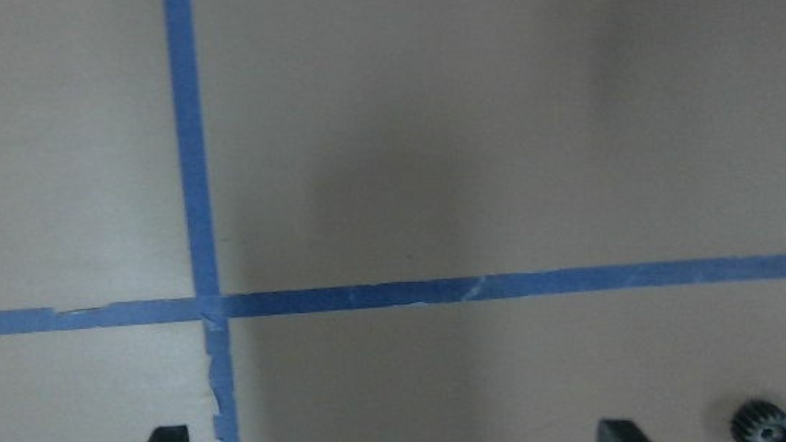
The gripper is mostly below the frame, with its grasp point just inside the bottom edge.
With respect to the fingers, the small black bearing gear at (760, 428) is located on the right.
The small black bearing gear at (760, 428) appears at a camera distance of 26.4 centimetres.
